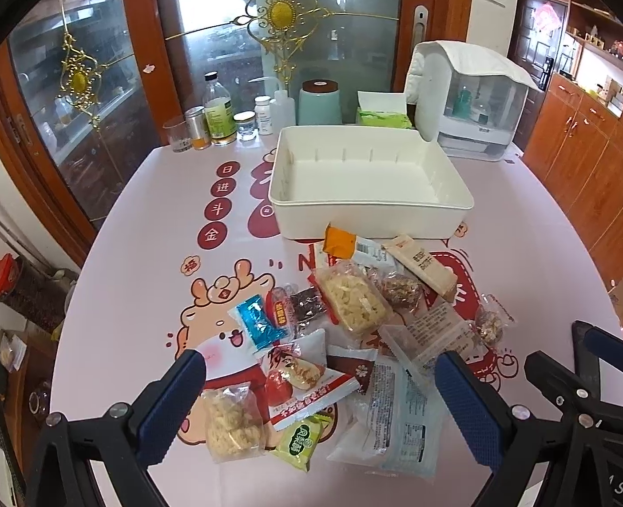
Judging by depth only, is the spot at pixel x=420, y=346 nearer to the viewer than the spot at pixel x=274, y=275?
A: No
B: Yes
B: Yes
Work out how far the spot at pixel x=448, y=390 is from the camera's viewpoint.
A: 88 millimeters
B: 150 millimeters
A: 88 millimeters
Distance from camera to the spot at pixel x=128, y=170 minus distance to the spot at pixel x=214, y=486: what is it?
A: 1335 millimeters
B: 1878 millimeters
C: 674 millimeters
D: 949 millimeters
A: 1335 millimeters
